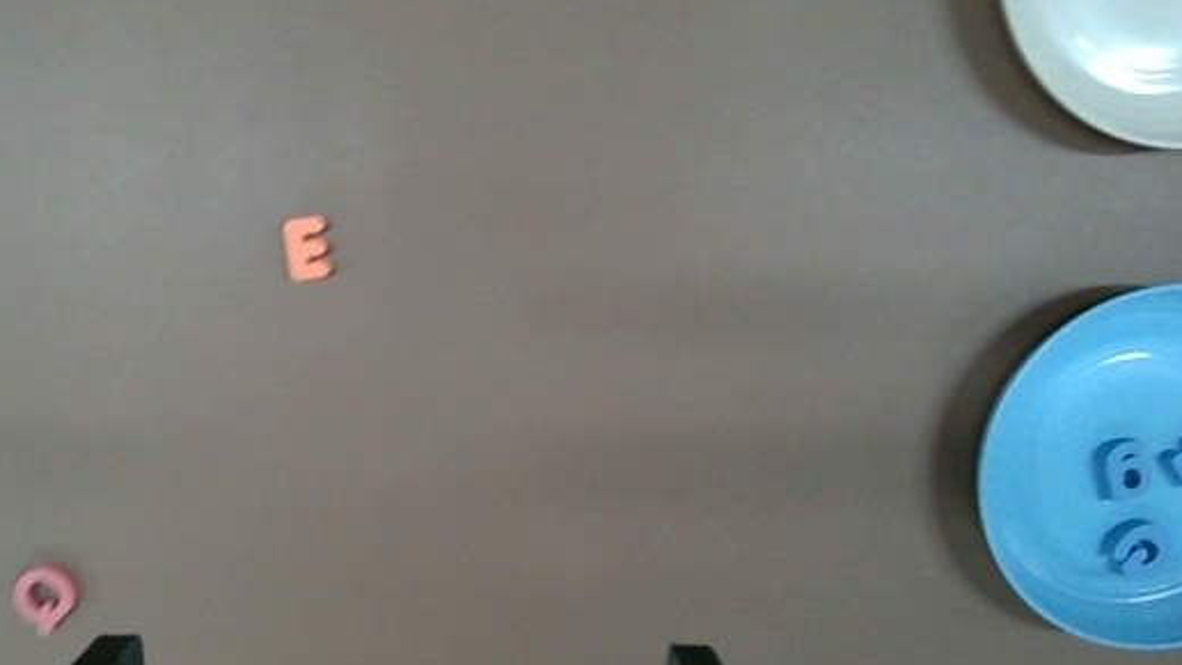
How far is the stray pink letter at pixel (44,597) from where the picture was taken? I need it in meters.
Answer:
0.498 m
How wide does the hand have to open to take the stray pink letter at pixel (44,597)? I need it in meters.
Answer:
0.037 m
